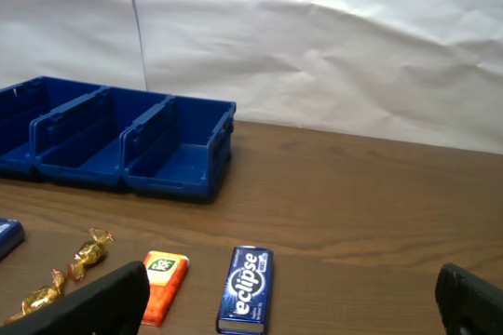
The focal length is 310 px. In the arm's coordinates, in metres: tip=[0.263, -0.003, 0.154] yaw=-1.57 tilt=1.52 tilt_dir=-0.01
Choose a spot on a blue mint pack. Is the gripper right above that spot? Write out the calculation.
Blue mint pack: at (247, 288)
Where the gripper would land: below the picture
Error right in the picture ≈ -0.025 m
Error up in the picture ≈ 0.095 m
Picture right, in the arm's axes = (cos(yaw), sin(yaw)) = (cos(-1.57), sin(-1.57)) = (0.001, -1.000)
Picture up, in the arm's axes = (-sin(yaw), cos(yaw)) = (1.000, 0.001)
Move = error right × picture right + error up × picture up = -0.025 × (0.001, -1.000) + 0.095 × (1.000, 0.001) = (0.095, 0.025) m
New position = tip + move = (0.263, -0.003) + (0.095, 0.025) = (0.358, 0.022) m
Length of the move = √(0.095² + 0.025²) = 0.098 m
Lined up (within 0.02 m)? 0.098 ≥ 0.02, so no
